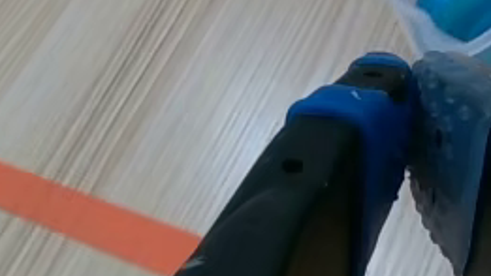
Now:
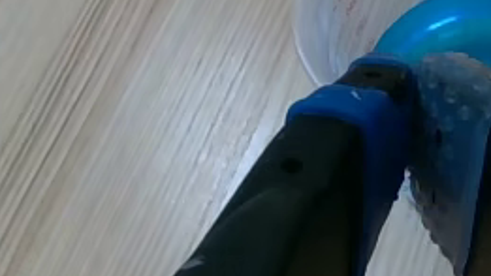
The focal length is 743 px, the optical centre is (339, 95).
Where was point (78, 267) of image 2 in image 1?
[160, 175]
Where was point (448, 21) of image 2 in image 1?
out of view
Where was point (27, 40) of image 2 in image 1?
out of view
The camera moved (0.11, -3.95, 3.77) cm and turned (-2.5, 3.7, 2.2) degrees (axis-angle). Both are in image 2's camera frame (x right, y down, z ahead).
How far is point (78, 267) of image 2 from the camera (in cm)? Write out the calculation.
Match in image 1: (160, 175)
Lens distortion: small
With the camera's turn undone = (160, 175) rotated by (2.5, -3.7, -2.2) degrees = (112, 151)
Disparity in y = 151 - 267 = -116 px
Pixels from centre = 151 - 95 = 56 px
Depth = (focal length × move down - pixels from centre × move ahead) / disparity = (743 × (-3.95) - 56 × 3.77) / (-116) = (-2934.85 - 211.12) / (-116) = -3145.97 / (-116) = 27.1 cm
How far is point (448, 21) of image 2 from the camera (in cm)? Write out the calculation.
Match in image 1: out of view, so can't triangulate
Depth ≈ 25.1 cm
